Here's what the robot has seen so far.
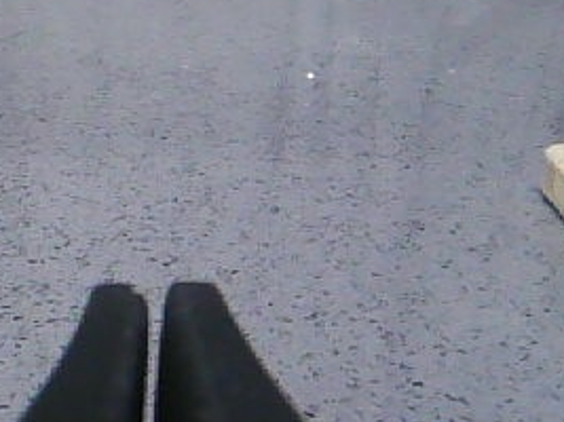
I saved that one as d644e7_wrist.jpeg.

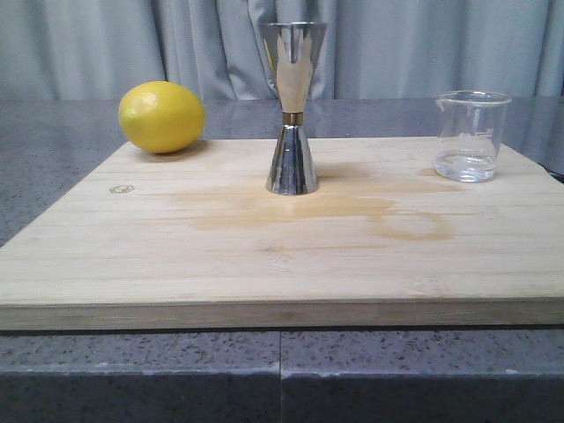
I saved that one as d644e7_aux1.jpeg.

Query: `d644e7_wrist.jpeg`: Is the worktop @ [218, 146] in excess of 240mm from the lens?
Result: yes
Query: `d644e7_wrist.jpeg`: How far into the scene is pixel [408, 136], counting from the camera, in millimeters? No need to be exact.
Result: roughly 456mm
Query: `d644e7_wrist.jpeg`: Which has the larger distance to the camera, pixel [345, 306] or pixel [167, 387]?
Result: pixel [345, 306]
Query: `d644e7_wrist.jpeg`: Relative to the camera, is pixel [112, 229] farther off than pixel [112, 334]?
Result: yes
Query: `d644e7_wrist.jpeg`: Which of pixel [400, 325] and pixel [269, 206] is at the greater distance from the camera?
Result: pixel [269, 206]
